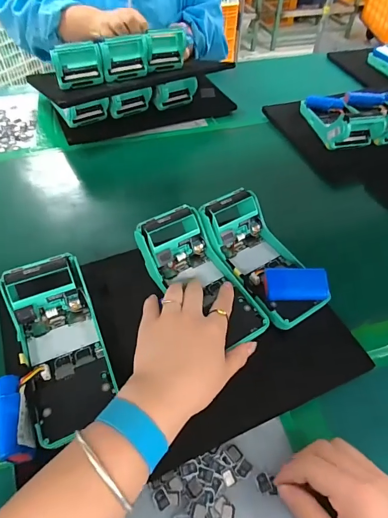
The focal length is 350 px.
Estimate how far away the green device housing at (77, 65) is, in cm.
58.1
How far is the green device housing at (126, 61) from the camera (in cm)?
59.8
